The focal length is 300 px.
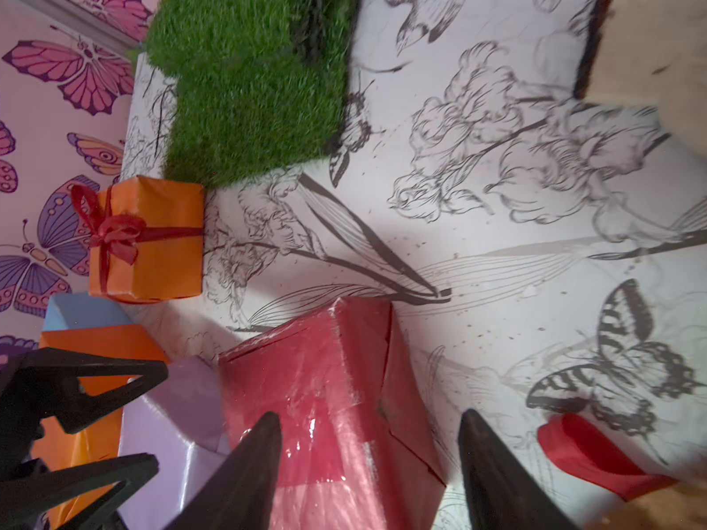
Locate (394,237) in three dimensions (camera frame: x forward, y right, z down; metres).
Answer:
(0.247, 0.035, -0.022)

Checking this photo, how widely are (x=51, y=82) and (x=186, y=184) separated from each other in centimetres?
42.0

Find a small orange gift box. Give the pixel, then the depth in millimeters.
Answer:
(153,239), 355 millimeters

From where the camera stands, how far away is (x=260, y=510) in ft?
0.274

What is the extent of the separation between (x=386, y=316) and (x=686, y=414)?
170 millimetres

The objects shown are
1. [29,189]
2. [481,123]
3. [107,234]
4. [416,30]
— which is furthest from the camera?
[29,189]

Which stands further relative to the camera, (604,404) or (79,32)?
(79,32)

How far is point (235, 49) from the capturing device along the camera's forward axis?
0.315m

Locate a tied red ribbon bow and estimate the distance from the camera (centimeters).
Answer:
(112,234), 34.8 centimeters

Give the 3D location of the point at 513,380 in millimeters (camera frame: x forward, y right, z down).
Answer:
(192, 105, 71)

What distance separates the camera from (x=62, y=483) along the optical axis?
159mm

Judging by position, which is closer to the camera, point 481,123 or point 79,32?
point 481,123

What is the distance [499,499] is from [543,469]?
15.4cm

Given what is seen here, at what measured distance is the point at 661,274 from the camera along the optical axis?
0.153 metres

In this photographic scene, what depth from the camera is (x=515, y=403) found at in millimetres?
191

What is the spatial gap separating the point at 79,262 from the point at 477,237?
30.24 inches

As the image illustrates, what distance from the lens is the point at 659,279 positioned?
15.4cm

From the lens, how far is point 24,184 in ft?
1.807

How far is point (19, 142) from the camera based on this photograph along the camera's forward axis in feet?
1.762
